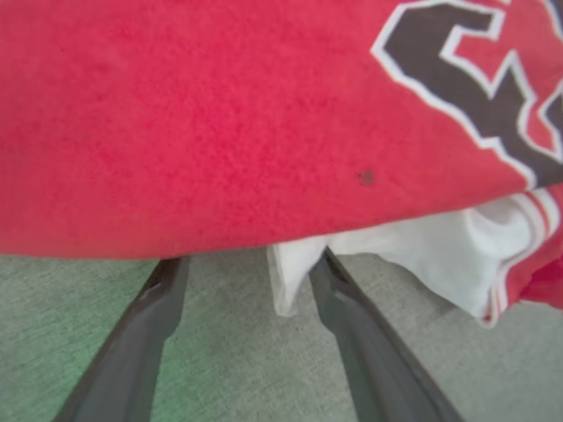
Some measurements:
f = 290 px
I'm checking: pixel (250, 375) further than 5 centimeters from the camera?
yes
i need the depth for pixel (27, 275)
9.2 centimeters
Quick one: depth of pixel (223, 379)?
10.7 centimeters
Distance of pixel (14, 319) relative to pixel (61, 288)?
1.8 centimeters
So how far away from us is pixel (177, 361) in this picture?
10.3 centimeters
